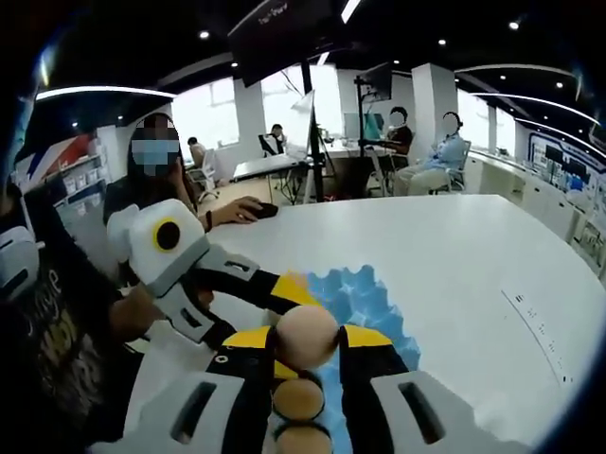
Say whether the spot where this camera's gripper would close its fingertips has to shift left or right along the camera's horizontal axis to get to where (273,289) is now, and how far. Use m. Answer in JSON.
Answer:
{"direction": "left", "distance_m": 0.037}

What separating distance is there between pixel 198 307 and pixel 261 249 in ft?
0.886

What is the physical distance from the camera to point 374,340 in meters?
0.082

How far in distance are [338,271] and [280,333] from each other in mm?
175

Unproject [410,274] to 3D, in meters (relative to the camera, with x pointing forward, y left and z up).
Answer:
(0.292, -0.171, -0.068)

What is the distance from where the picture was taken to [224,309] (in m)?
0.263

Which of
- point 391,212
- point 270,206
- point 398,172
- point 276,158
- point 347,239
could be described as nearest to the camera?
point 347,239

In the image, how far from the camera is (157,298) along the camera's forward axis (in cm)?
13.1

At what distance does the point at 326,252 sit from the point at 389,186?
81.64 inches

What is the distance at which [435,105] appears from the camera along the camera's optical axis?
8.569 feet

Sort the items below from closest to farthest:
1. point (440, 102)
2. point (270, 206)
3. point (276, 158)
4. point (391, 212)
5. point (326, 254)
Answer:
1. point (326, 254)
2. point (391, 212)
3. point (270, 206)
4. point (276, 158)
5. point (440, 102)

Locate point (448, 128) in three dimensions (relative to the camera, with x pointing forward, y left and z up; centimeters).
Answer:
(149.1, -149.9, 112.0)

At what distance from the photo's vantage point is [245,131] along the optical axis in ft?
12.682

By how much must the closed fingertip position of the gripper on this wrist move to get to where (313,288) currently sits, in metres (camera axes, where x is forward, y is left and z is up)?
(0.119, 0.002, -0.015)

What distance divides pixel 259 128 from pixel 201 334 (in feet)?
14.916

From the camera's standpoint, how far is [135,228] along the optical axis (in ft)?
0.366

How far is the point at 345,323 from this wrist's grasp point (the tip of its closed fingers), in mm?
84

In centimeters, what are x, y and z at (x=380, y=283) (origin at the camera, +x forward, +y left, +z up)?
(24.0, -9.5, -6.5)

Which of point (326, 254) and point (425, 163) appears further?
point (425, 163)

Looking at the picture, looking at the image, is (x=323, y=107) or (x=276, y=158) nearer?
(x=276, y=158)

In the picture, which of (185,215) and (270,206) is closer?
(185,215)

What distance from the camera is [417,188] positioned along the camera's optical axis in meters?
1.614

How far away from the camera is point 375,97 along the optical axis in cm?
132.1

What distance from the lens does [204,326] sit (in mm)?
120

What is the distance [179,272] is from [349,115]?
4.345 m

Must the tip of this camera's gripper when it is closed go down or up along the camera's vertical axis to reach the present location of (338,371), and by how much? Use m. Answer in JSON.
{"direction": "down", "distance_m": 0.071}
